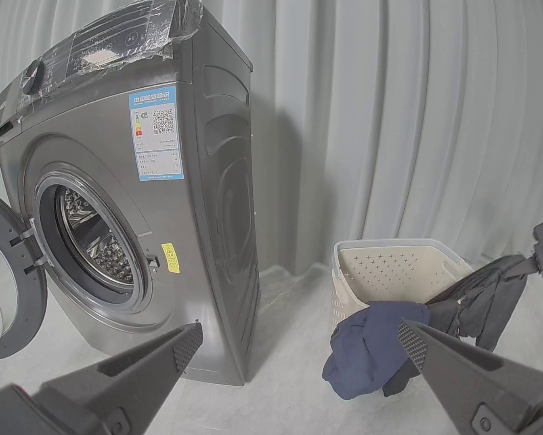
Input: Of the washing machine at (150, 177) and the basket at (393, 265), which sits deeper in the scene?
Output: The basket.
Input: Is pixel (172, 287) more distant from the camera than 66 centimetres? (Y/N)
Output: N.
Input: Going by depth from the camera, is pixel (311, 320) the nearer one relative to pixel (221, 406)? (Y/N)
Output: N.
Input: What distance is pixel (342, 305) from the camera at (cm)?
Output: 46.5 centimetres.
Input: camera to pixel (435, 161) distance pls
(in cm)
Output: 71.7 centimetres.
